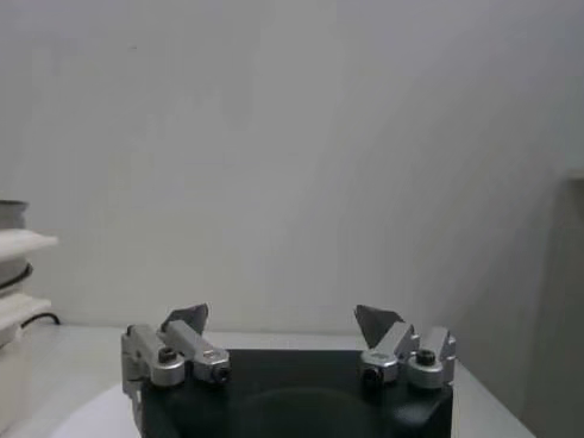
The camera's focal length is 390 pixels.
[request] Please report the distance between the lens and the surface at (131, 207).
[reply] Roughly 63.4 cm.
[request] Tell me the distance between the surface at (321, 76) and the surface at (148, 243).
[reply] The distance is about 39.4 cm.
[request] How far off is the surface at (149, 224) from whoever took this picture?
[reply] Looks like 63.7 cm.
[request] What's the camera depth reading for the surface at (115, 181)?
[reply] Its depth is about 62.9 cm.
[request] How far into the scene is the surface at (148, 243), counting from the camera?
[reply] Roughly 64.0 cm from the viewpoint.
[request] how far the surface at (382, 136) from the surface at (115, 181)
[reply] The distance is about 44.3 cm.
